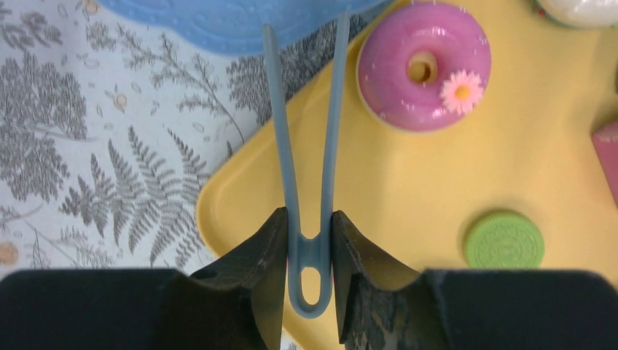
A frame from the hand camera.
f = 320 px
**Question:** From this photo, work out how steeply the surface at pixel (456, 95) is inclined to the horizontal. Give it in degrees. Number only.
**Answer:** 5

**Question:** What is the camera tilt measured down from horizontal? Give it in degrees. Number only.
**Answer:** 79

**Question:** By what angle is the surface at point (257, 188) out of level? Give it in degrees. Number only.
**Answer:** 1

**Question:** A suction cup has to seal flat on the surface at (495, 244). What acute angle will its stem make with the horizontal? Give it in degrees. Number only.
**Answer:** 88

